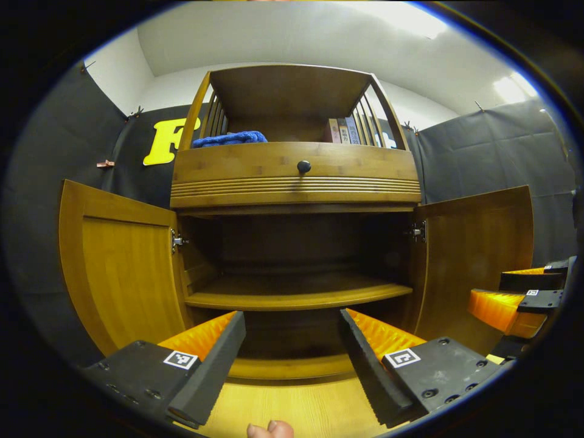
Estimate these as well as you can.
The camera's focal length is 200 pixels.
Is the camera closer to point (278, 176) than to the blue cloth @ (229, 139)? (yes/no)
Yes
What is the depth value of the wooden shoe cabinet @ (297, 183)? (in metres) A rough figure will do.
About 0.36 m
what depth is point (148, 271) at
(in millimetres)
About 236 mm
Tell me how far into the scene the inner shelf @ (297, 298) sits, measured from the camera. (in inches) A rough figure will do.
About 16 in
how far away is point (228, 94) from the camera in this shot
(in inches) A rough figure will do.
About 23 in
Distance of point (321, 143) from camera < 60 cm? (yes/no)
Yes
